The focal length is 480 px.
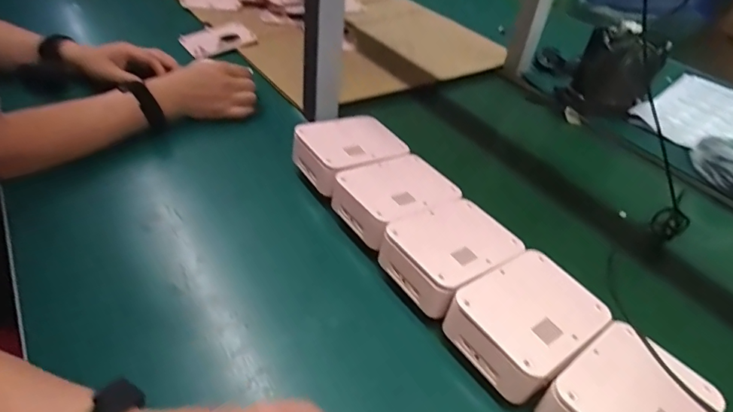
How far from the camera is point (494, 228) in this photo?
50.5 cm

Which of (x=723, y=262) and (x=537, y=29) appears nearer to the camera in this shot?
(x=723, y=262)

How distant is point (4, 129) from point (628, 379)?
70.6 centimetres

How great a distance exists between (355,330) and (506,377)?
18.6 centimetres

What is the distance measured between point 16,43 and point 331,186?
745mm

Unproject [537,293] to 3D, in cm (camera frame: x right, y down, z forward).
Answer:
(15.7, 8.0, 43.7)

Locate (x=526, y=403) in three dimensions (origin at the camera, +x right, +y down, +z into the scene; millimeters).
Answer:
(133, 165, 398)

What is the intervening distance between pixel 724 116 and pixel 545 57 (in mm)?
342

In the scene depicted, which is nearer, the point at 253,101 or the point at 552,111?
the point at 253,101

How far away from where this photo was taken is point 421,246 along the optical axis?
469mm

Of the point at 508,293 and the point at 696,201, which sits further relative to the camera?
the point at 696,201

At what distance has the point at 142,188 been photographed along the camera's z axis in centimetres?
69.4

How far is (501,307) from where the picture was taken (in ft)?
1.380

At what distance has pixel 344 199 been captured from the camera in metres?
0.542

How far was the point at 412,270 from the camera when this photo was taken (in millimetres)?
466

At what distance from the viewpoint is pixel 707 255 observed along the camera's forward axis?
2.366 feet

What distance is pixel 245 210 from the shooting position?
854 millimetres

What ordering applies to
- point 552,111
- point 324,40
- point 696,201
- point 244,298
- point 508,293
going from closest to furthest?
1. point 508,293
2. point 324,40
3. point 696,201
4. point 552,111
5. point 244,298

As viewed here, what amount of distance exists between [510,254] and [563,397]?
15.5 cm

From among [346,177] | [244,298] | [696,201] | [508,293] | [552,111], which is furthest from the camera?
[244,298]

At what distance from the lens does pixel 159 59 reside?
79.0 centimetres

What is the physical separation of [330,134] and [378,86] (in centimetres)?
41.3

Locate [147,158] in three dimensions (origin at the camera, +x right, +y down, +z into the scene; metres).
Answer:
(-0.329, -0.072, 0.714)
